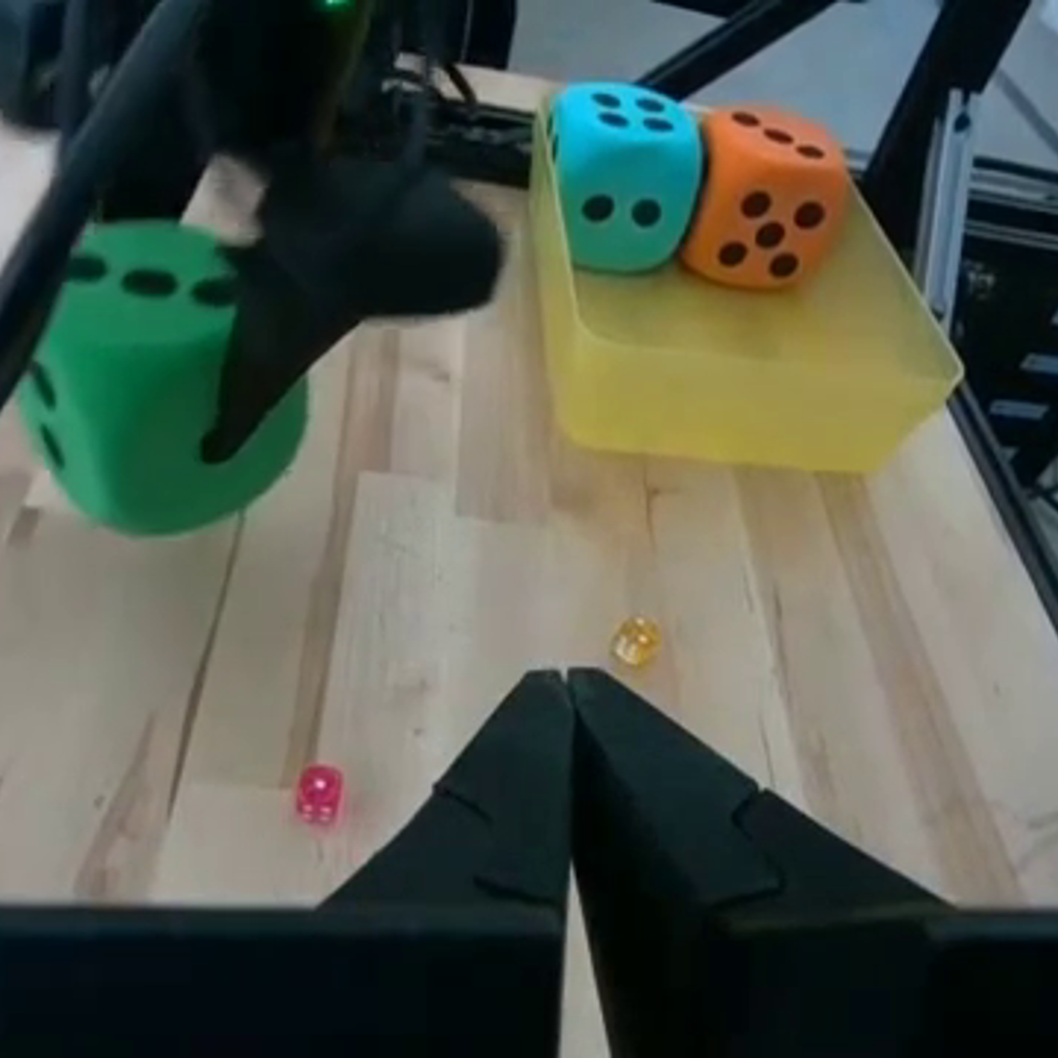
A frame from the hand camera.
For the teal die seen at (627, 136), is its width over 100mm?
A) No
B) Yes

A)

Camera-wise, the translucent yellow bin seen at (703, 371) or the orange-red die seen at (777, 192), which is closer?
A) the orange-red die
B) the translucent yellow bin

B)

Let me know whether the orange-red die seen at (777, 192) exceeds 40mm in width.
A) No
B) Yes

B)

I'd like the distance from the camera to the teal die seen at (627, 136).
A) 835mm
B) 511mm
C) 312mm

B)

